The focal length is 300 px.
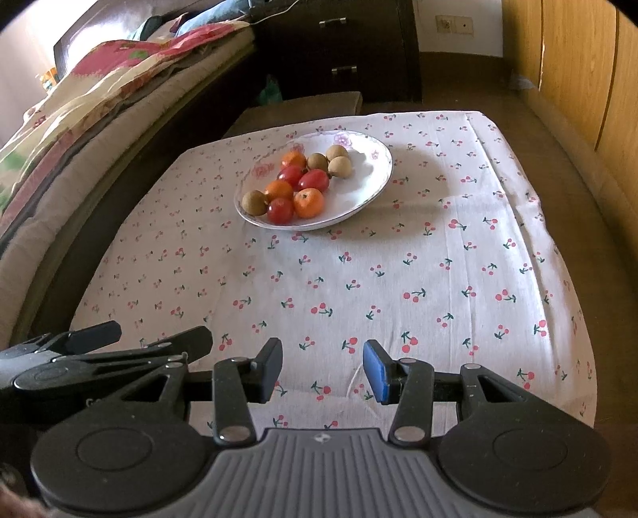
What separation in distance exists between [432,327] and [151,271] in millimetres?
334

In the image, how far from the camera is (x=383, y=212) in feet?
0.993

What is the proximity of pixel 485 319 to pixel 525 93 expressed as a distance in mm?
1217

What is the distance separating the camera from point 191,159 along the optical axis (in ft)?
1.660

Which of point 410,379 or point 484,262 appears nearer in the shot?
point 410,379

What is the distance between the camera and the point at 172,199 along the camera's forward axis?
1.401 feet

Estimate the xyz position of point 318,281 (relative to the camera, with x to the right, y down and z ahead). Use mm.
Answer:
(-3, 4, 276)

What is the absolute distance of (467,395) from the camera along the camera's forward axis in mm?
70

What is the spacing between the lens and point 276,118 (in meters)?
0.534

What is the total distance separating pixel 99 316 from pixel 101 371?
296 millimetres

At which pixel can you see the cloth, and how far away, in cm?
(439, 259), 25.7 cm

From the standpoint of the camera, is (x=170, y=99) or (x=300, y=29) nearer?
(x=170, y=99)

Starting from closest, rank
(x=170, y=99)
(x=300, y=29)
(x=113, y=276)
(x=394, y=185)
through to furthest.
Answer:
(x=394, y=185) → (x=113, y=276) → (x=170, y=99) → (x=300, y=29)

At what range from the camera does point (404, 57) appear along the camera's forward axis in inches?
31.63

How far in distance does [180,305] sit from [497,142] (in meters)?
0.452

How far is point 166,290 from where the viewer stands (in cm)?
31.6

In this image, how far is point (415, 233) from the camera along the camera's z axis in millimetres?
280

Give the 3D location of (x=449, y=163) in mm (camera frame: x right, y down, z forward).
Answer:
(158, -141, 325)
